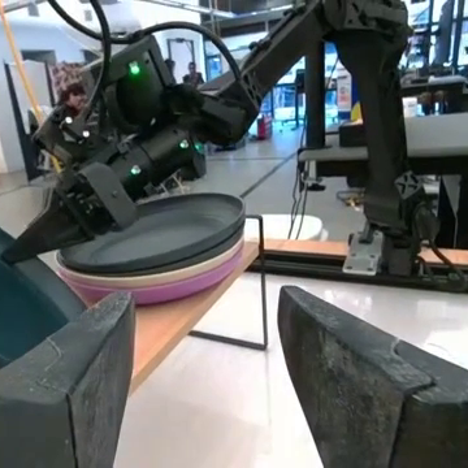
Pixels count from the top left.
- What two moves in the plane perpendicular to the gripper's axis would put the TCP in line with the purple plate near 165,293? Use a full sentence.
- To line the gripper up with the purple plate near 165,293 in its own frame, it should move 1.8 cm to the left and 11.5 cm down.
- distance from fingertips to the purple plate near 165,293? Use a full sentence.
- The purple plate near 165,293 sits 26.1 cm from the gripper's fingertips.
